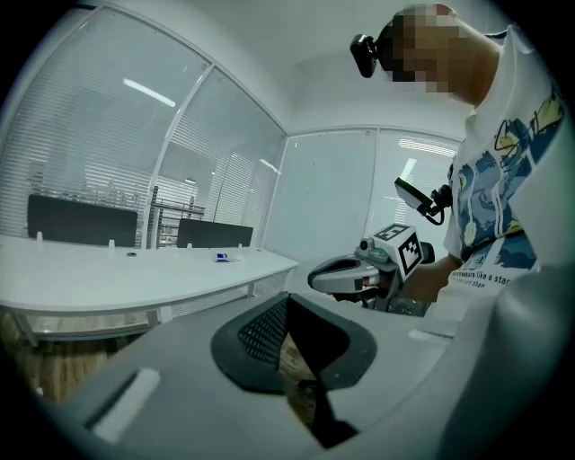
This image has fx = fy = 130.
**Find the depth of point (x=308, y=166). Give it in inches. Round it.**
about 58in

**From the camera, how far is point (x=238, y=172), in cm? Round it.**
about 124cm

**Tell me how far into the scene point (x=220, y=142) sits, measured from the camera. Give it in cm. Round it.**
about 101cm

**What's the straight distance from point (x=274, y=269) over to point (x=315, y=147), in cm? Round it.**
about 141cm

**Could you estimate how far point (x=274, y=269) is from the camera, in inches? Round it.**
about 43in

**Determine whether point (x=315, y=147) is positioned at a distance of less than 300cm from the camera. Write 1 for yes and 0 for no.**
1

